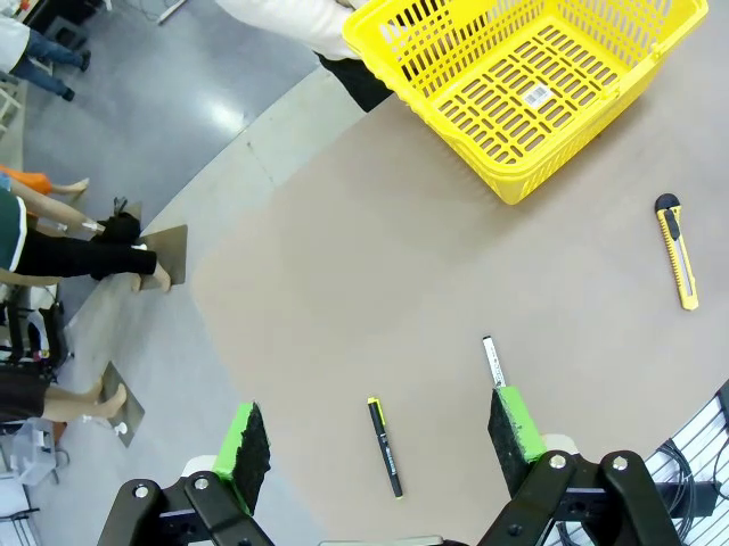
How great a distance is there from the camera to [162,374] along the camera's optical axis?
5.762 ft

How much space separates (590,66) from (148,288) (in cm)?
201.6

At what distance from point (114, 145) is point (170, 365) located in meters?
1.524

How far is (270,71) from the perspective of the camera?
187.3 cm

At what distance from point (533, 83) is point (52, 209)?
1.995m

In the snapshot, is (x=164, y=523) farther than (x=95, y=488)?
No

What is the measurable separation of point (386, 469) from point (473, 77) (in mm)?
537

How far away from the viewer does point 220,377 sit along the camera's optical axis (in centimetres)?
164.3

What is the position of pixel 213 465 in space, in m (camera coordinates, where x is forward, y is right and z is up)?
(0.103, -0.042, -0.054)

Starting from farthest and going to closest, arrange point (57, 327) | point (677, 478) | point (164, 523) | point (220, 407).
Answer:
point (57, 327) → point (220, 407) → point (677, 478) → point (164, 523)

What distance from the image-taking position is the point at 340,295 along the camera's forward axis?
539 mm

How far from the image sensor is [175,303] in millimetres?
1794

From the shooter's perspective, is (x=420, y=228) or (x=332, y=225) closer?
(x=420, y=228)

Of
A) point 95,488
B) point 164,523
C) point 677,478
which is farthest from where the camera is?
point 95,488

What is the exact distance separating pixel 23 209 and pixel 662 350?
177.9 centimetres

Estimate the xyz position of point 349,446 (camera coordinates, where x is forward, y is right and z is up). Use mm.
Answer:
(499, -17, -218)

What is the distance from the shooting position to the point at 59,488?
1996 millimetres

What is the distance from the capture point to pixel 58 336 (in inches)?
81.06

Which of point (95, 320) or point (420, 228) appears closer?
point (420, 228)

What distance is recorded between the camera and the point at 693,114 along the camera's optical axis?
408 millimetres

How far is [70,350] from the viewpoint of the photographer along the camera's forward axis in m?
2.066

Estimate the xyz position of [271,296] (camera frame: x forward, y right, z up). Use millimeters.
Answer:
(574, -129, -28)

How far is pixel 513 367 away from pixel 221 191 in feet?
5.532
